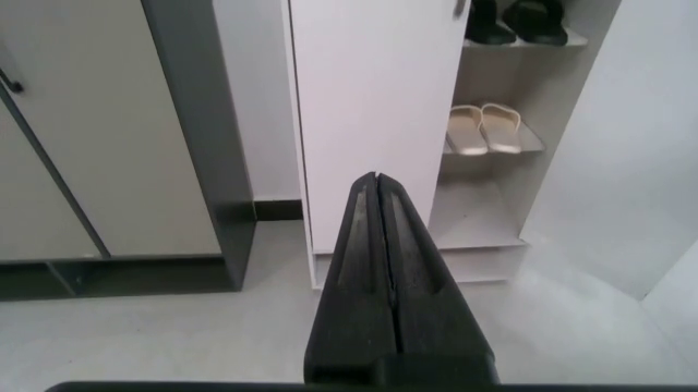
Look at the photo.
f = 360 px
Operator: Does the spot at x=635, y=173 fall at a range of less than 52 inches from the camera?
Robot: yes
Operator: Does the spot at x=217, y=83 fall at a range of less than 23 inches from the camera?
Robot: no
Operator: Does the spot at x=239, y=195 fall at a range of less than 20 inches from the camera?
Robot: no
